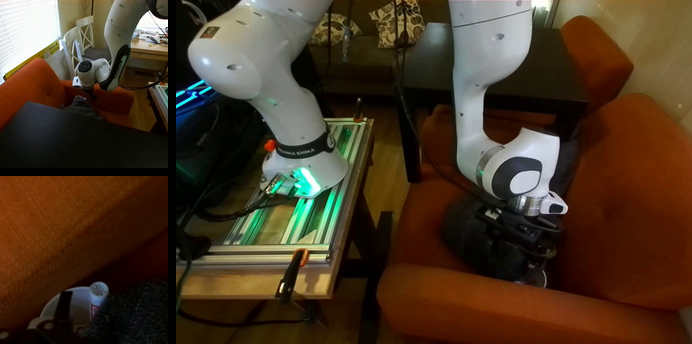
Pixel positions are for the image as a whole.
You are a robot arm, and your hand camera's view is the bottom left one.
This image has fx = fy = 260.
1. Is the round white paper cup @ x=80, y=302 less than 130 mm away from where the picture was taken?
No.
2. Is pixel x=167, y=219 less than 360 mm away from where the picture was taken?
Yes.
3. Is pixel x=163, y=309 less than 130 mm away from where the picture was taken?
No.
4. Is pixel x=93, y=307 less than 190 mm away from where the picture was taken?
No.
